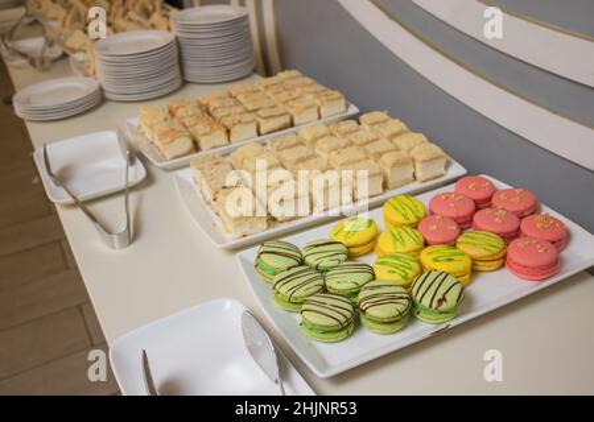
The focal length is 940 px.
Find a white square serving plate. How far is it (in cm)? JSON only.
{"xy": [197, 356], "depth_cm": 82.5}
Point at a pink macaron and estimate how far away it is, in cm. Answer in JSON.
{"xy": [532, 259], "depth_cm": 84.9}
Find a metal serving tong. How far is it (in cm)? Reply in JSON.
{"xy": [100, 228], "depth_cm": 96.5}
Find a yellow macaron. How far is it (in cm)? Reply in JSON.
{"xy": [483, 249], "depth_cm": 86.9}
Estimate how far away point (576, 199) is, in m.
0.92
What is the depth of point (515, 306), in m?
0.85
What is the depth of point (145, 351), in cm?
81.5
